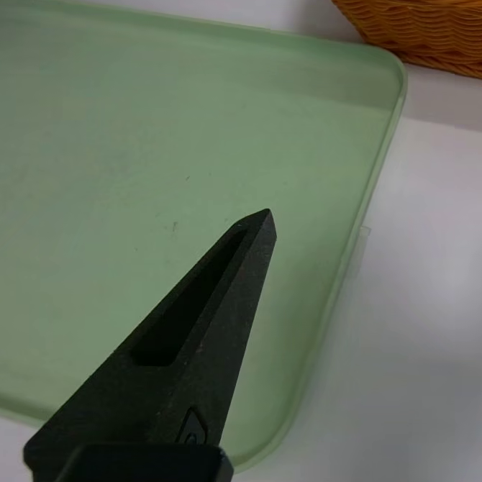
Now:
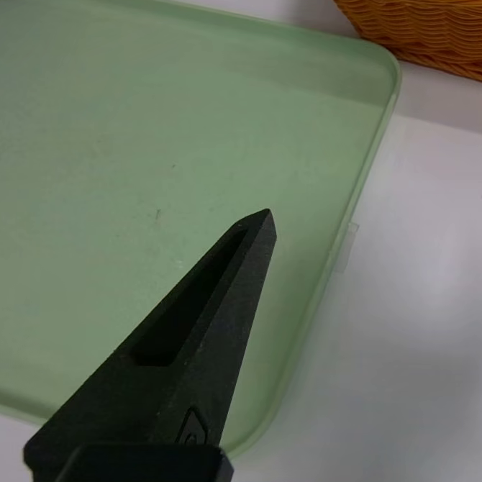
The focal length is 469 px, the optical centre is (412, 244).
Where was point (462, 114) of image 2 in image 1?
[470, 114]
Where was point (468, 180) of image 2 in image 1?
[478, 180]
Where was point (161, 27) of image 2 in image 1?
[171, 43]
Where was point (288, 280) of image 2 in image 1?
[302, 287]
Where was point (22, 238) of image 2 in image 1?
[46, 254]
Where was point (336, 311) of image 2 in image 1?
[350, 316]
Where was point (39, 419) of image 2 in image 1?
hidden
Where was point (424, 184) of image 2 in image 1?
[434, 186]
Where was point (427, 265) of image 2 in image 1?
[440, 267]
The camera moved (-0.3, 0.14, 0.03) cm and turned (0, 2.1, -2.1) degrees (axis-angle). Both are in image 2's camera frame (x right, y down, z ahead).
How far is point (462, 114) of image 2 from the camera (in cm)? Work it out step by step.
In image 1: (470, 114)
Lens distortion: small
With the camera's turn undone = (470, 114) rotated by (0, -2.1, 2.1) degrees = (457, 116)
Parallax in x = 457 − 462 = -5 px, too small to triangulate
Depth by eye ≈ 30.5 cm
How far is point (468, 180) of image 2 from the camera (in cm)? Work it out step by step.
In image 1: (478, 180)
Lens distortion: small
With the camera's turn undone = (478, 180) rotated by (0, -2.1, 2.1) degrees = (463, 182)
Parallax in x = 463 − 468 = -5 px, too small to triangulate
Depth by eye ≈ 28.1 cm
